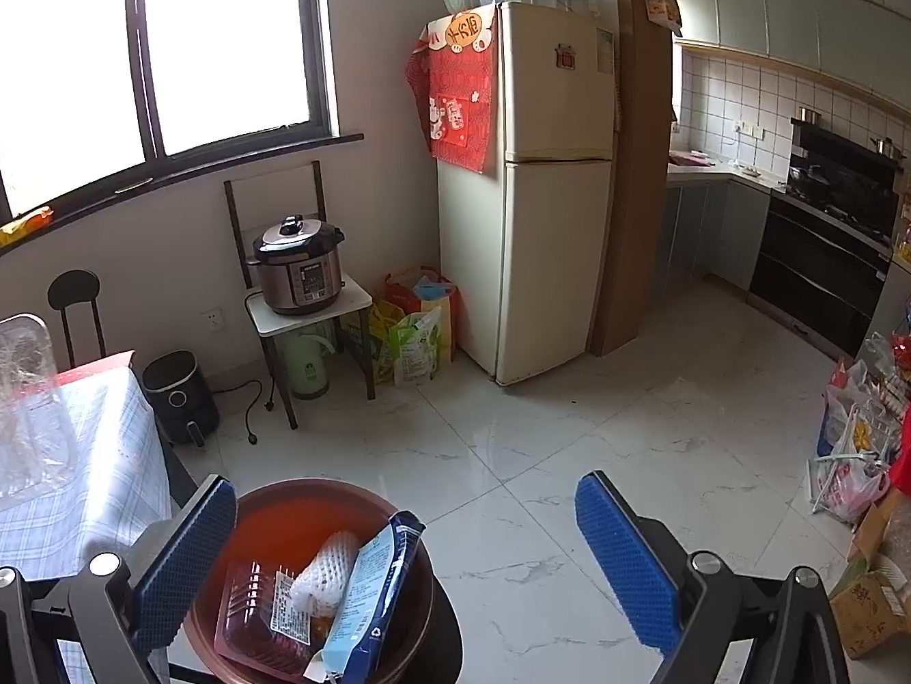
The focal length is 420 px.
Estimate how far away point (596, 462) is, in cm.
127.3
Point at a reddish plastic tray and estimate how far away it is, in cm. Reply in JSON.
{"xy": [261, 612], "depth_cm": 34.2}
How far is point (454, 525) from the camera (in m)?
1.146
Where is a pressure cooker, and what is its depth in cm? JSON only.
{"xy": [299, 267], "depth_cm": 120.7}
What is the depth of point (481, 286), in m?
1.495
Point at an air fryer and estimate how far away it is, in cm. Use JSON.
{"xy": [179, 397], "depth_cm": 134.9}
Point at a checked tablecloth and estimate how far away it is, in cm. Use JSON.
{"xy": [97, 448], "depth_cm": 44.1}
